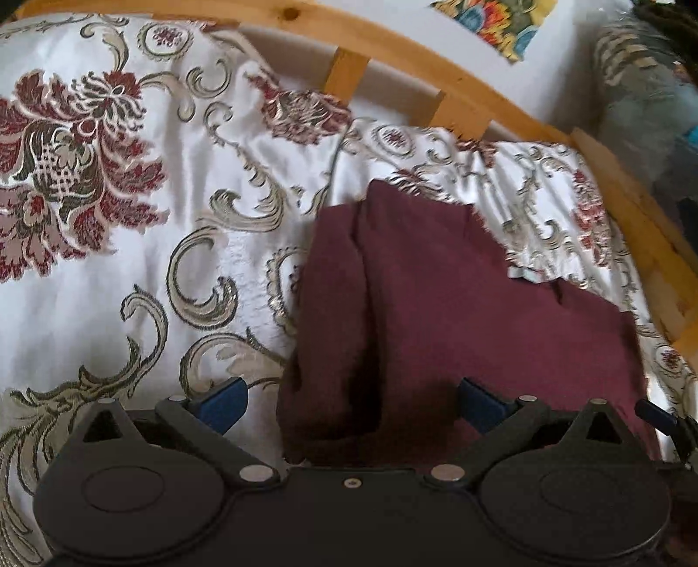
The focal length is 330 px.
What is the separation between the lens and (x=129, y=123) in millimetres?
177

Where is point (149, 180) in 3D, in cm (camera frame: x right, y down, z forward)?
(-14.2, -8.5, 18.5)

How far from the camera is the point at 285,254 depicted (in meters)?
0.22

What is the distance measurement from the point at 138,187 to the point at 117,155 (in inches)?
1.31

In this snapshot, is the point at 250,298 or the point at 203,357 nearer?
the point at 203,357

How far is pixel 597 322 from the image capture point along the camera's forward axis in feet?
1.07

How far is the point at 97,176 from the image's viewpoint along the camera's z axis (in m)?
0.15

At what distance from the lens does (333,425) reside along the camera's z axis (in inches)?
5.94

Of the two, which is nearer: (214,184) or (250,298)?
(250,298)

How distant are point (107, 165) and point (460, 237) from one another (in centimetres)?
30.1

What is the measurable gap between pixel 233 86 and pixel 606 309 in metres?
0.53

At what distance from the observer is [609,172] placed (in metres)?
0.51

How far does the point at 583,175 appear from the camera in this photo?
0.45 metres

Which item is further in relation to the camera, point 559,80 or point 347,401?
point 559,80

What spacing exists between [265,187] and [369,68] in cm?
30.2

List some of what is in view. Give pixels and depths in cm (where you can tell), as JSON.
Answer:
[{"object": "maroon garment", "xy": [458, 314]}, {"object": "white bedspread", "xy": [131, 262], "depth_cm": 15.6}]

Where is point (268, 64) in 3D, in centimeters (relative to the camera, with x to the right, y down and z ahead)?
(-11.5, -32.3, 34.8)

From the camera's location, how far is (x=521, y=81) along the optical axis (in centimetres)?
50.3
